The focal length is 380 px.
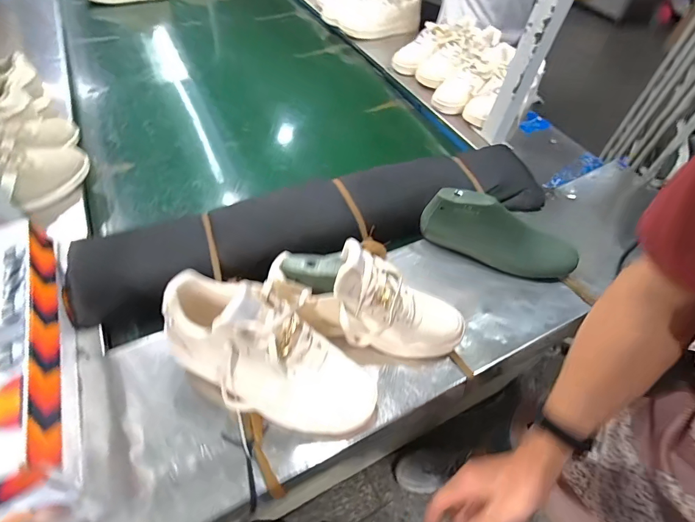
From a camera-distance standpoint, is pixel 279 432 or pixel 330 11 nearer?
pixel 279 432

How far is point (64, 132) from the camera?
69.7 centimetres

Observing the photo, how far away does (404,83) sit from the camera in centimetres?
100.5

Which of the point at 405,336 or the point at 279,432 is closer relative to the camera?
the point at 279,432

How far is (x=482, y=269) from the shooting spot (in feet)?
2.08

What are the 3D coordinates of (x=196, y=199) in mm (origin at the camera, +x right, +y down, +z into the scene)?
(-296, -121, 742)

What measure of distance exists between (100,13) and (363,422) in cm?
153.3

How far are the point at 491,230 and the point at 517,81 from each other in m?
0.33

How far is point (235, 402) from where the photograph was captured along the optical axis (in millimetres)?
437

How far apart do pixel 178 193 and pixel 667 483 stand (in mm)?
839

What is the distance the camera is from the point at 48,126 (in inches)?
26.61

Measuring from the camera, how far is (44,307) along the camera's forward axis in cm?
41.5

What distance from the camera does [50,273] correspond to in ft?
1.47

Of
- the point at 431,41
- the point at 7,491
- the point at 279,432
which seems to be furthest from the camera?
the point at 431,41

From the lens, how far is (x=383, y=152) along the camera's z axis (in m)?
0.92

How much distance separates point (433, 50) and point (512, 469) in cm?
94.7

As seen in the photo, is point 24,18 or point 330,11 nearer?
point 330,11

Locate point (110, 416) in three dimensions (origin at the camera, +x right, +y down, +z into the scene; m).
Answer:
(-0.296, 0.194, 0.472)

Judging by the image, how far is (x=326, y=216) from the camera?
0.63m

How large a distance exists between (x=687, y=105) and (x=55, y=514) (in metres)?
1.25

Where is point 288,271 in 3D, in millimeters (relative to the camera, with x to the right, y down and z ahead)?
(-74, 13, 472)

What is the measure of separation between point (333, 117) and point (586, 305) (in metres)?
0.67

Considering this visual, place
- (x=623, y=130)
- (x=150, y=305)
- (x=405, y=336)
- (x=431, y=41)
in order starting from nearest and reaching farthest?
(x=405, y=336) → (x=150, y=305) → (x=431, y=41) → (x=623, y=130)
